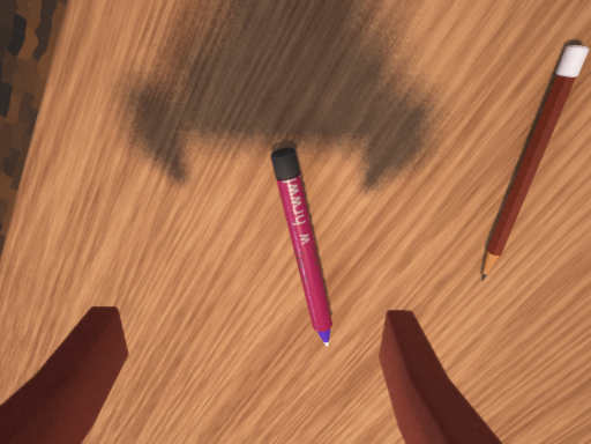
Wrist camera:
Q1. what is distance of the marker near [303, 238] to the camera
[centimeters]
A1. 21cm, roughly.

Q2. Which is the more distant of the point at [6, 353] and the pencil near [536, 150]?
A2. The point at [6, 353] sits farther back.

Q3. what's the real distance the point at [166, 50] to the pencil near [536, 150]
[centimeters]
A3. Best guess: 19cm.

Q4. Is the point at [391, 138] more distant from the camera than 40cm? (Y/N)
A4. N

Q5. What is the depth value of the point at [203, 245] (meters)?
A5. That's 0.23m.

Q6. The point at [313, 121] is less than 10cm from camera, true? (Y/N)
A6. N

